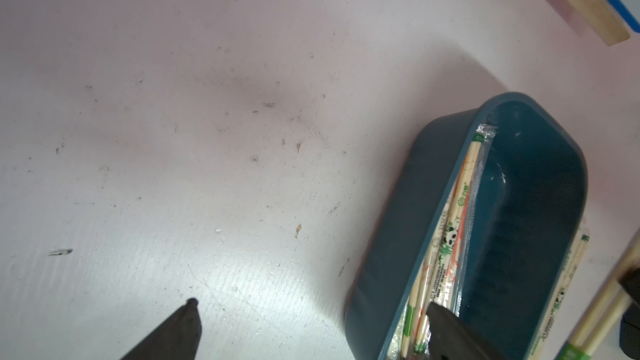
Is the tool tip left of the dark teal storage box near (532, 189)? yes
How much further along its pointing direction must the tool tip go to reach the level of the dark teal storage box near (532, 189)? Roughly 15.3 cm.
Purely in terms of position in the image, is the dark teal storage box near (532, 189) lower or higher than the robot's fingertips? Higher.
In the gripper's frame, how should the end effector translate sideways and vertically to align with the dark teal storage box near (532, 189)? 22.7 cm to the right; 2.7 cm down.
